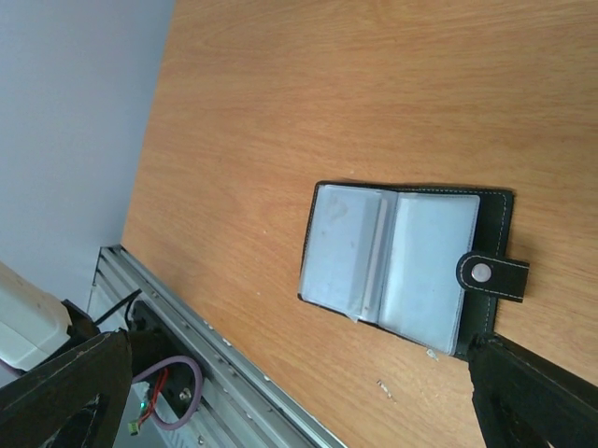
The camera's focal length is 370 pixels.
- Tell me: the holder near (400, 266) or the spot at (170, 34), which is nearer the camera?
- the holder near (400, 266)
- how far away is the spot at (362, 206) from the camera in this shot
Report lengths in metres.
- 0.273 metres
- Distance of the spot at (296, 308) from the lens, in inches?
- 12.8 inches
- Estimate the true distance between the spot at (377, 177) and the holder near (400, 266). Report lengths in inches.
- 2.8 inches
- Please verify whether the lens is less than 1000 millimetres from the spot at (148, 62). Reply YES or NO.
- YES
